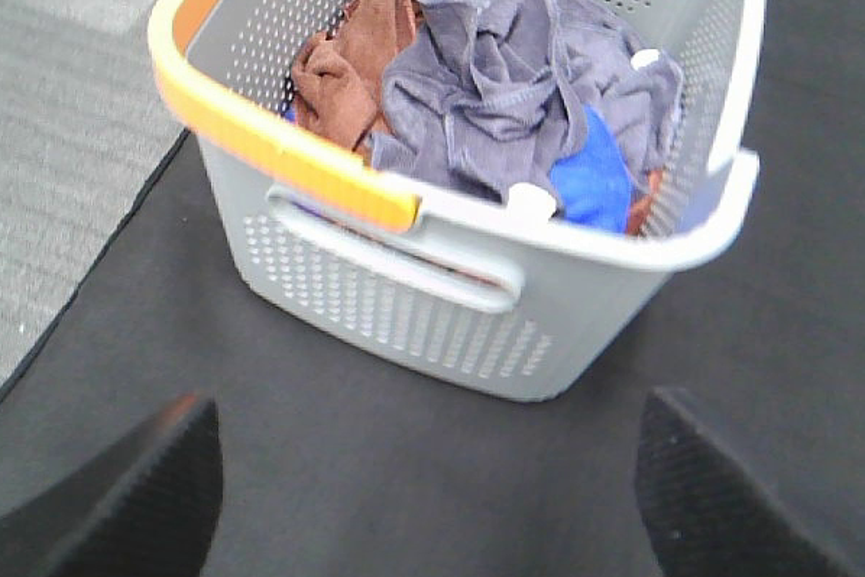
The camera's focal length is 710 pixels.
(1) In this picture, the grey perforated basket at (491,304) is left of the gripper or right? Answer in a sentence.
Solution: Relative to my fingers, the grey perforated basket at (491,304) is on my right.
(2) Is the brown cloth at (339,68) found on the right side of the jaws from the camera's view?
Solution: nope
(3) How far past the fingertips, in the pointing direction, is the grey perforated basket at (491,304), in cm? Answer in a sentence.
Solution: Only counting the approach direction, the grey perforated basket at (491,304) is forward of the fingertip plane by 18.7 cm.
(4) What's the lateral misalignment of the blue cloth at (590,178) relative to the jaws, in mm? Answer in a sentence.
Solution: The side-to-side move that centers the gripper on the blue cloth at (590,178) is 105 mm right.
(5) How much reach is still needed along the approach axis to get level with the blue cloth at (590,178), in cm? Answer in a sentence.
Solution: The approach depth from the fingertips to the blue cloth at (590,178) is about 32.5 cm.
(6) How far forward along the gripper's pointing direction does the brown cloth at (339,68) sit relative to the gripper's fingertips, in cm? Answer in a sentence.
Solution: Depth-wise, along the approach, the brown cloth at (339,68) lies in front of the fingers by 35.8 cm.
